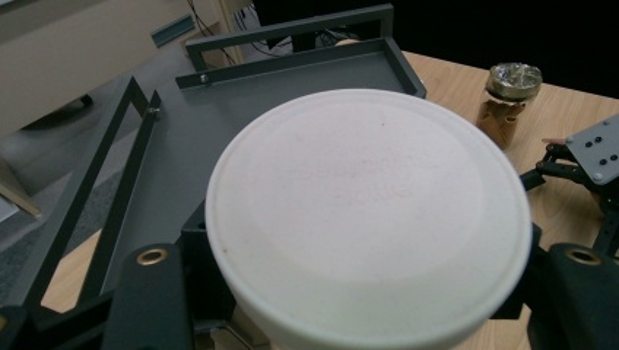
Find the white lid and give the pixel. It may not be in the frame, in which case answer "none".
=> (368, 219)
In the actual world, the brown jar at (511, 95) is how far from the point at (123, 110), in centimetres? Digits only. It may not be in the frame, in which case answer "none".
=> 42.8
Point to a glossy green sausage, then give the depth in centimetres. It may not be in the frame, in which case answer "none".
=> none
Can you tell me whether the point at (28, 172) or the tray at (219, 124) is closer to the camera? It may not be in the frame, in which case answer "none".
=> tray at (219, 124)
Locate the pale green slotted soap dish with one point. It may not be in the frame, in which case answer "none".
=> none
